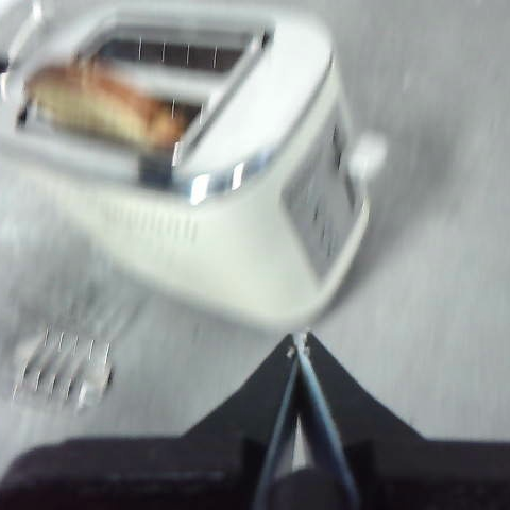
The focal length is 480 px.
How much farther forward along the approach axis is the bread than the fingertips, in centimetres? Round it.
21
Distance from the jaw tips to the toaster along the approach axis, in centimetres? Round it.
16
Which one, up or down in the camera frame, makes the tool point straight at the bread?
up
